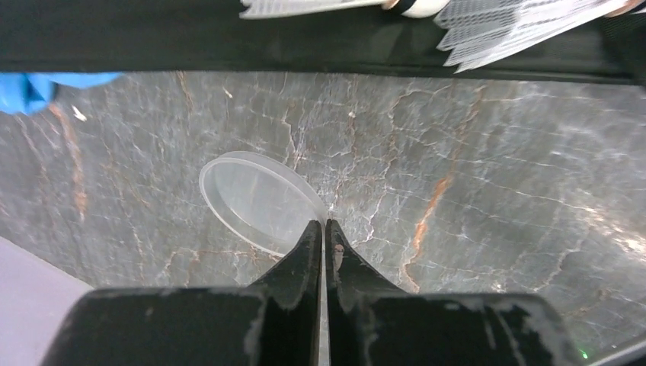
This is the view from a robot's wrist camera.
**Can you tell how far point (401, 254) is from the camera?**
~8.5 inches

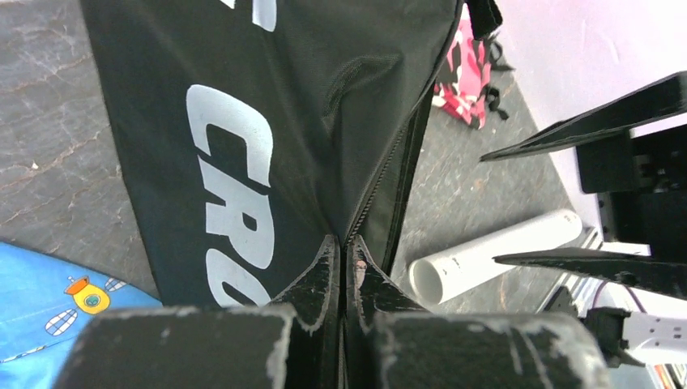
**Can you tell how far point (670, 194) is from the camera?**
~8.2 inches

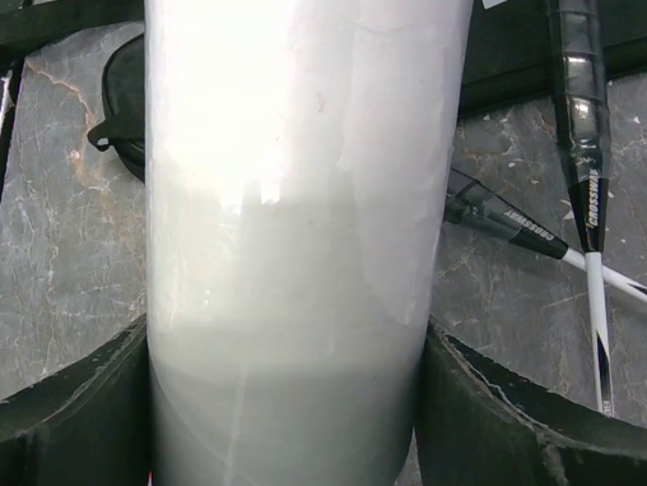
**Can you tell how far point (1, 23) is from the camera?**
~12.6 inches

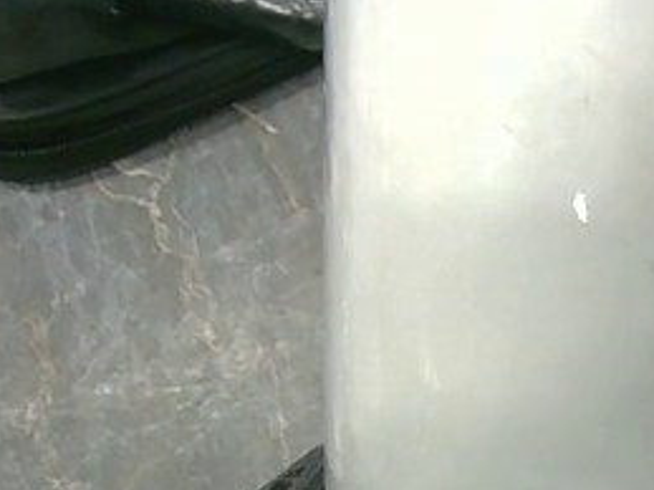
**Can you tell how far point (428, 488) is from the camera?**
~4.0 inches

